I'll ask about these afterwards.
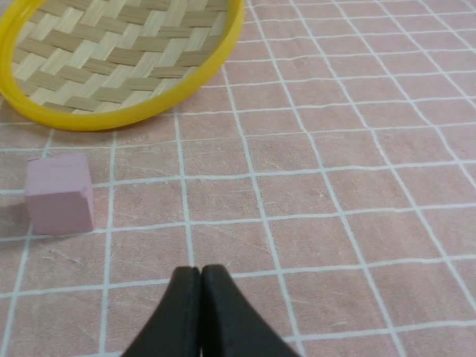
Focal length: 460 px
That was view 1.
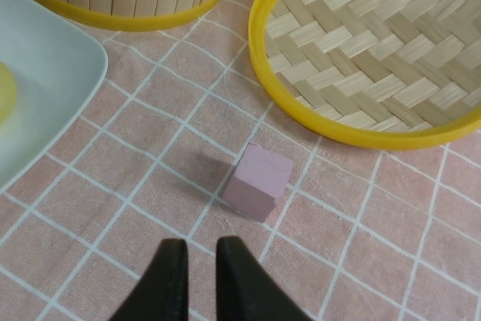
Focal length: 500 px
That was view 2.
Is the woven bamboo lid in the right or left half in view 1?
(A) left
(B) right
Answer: (A) left
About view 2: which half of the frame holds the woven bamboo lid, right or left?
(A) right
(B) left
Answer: (A) right
